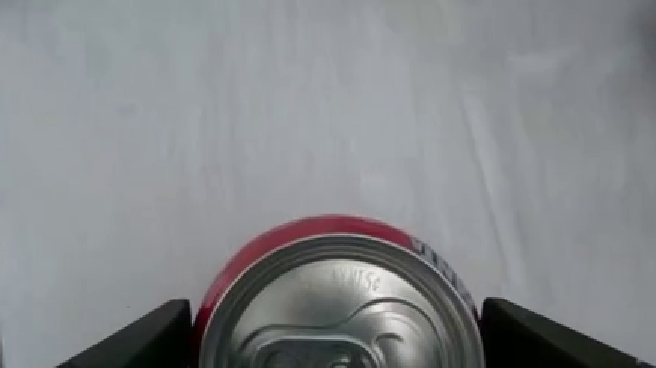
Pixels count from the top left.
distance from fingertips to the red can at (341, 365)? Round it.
Roughly 2 cm.
